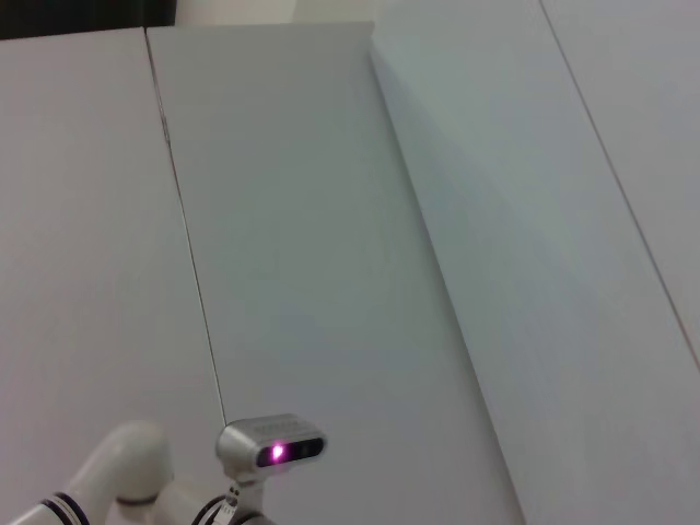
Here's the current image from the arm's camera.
the white panelled wall seen at column 329, row 219 → the spot at pixel column 66, row 296 length: 42.3 centimeters
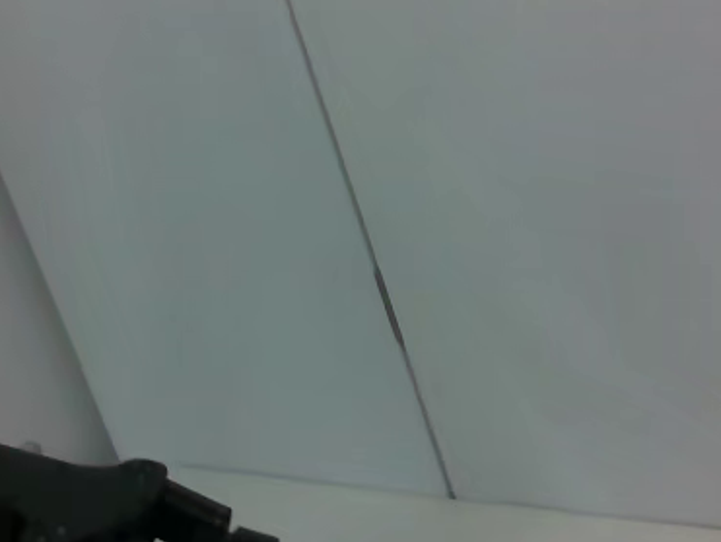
the spot at pixel column 189, row 82 → the pale panelled wall seen at column 543, row 162 length: 28.7 centimeters
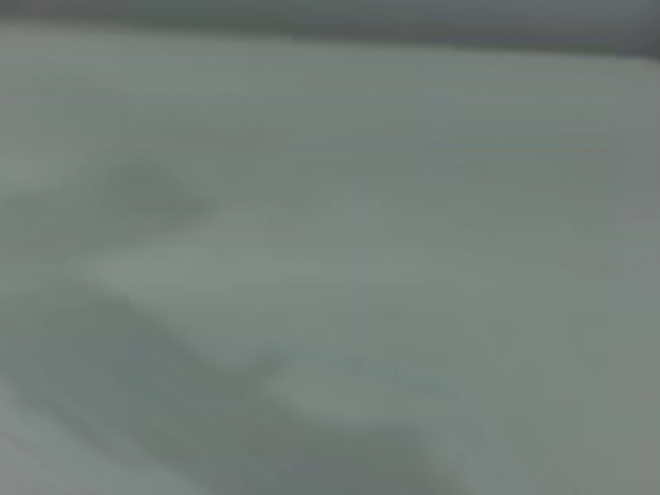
the spot at pixel column 24, row 125 → the tabletop seen at column 242, row 323 length: 15.4 centimeters
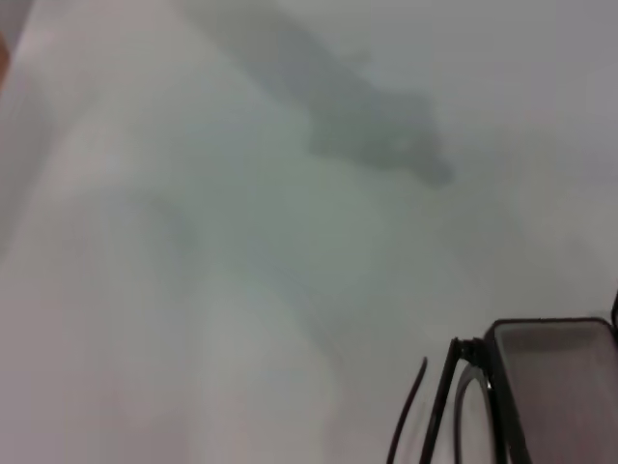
the spot at pixel column 362, row 402 → the spot at pixel column 148, row 141 length: 15.2 centimeters
